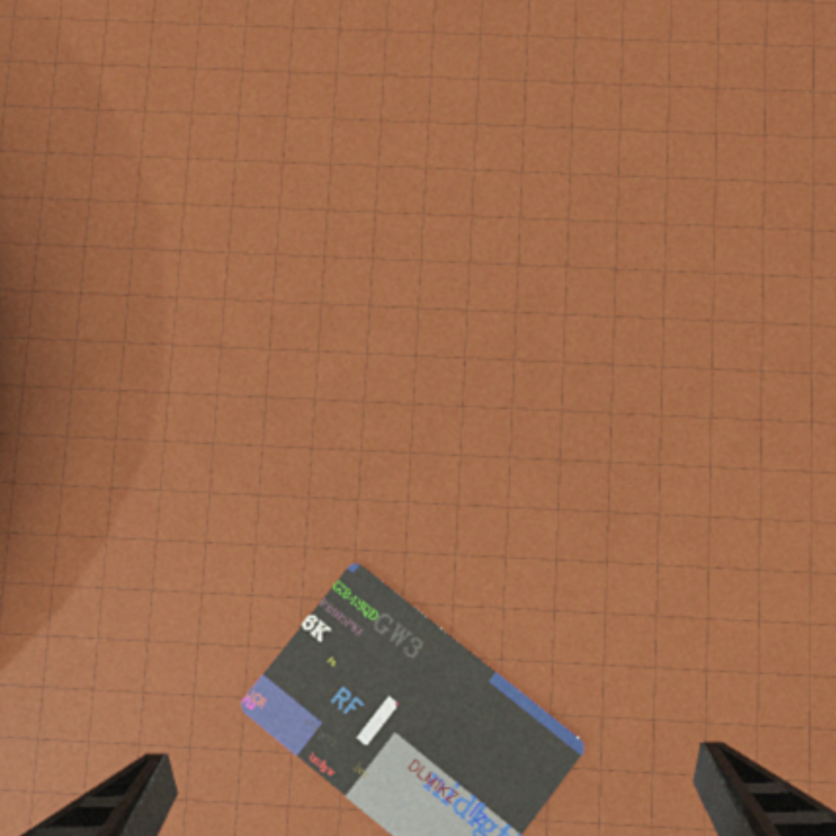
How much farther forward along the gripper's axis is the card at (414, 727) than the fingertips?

5.3 centimetres ahead.

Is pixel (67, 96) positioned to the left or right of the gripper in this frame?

Left, judging by the image.

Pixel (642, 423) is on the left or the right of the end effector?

Pretty sure it's right.

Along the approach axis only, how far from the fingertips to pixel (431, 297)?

About 11.2 centimetres, forward only.

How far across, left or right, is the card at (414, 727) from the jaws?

0.6 centimetres left, roughly.

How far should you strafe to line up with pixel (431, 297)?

Probably 0.1 centimetres left.

